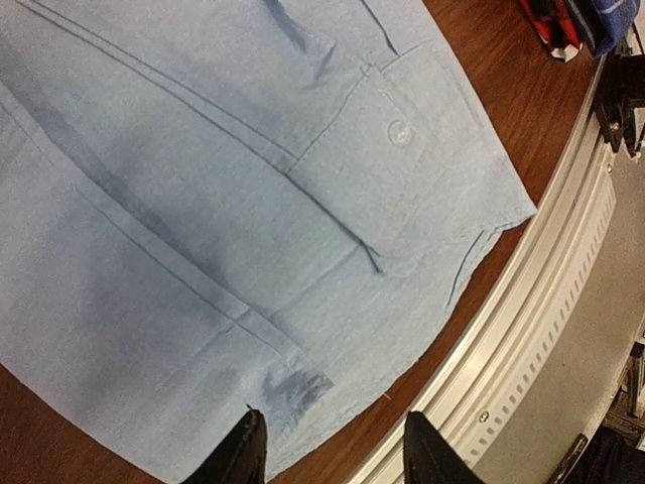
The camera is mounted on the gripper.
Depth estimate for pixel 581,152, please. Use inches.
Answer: 9.4in or so.
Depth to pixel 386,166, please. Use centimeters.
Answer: Close to 14.1cm.
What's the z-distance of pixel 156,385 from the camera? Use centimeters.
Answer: 11.6cm from the camera.
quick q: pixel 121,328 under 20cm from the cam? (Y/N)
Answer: Y
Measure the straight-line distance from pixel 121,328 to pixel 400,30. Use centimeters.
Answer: 17.6cm
